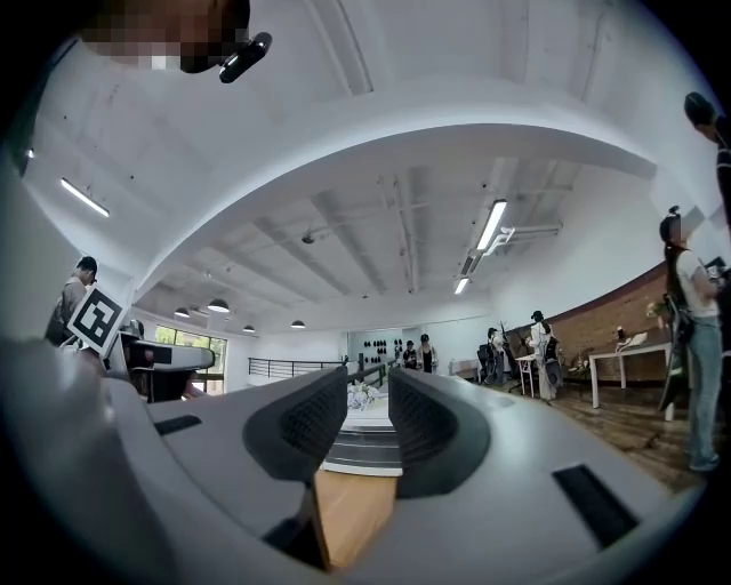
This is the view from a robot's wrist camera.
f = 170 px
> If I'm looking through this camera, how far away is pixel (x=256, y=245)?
3.80 m
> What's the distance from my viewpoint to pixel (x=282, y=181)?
0.88 m
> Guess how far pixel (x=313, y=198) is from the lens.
2.60 m
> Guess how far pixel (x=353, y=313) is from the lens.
7.22 m
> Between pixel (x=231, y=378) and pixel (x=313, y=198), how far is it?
8.50 m
